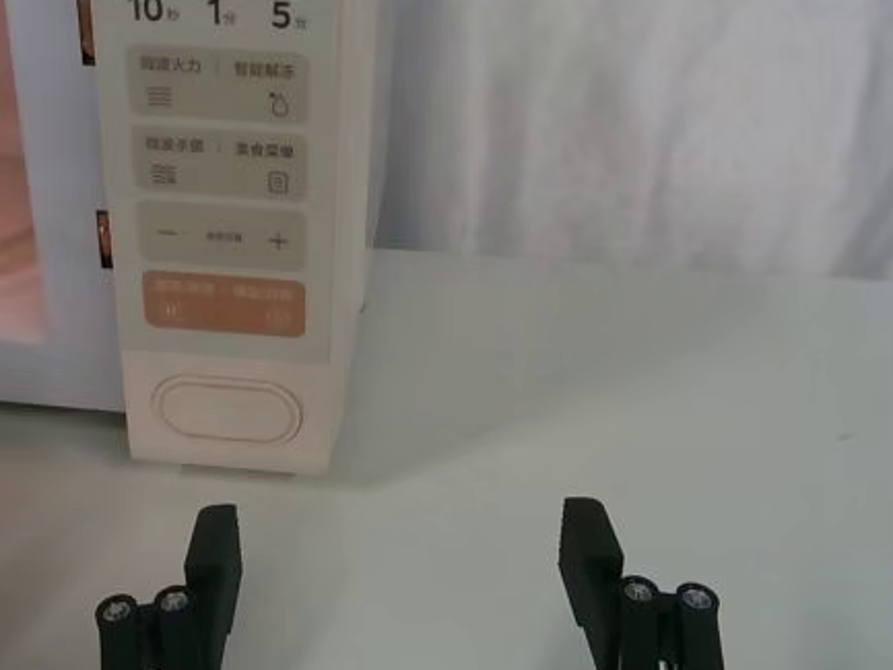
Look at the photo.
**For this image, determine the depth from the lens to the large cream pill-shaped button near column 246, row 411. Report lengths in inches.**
12.1 in

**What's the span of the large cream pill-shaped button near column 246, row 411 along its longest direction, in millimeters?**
58 mm

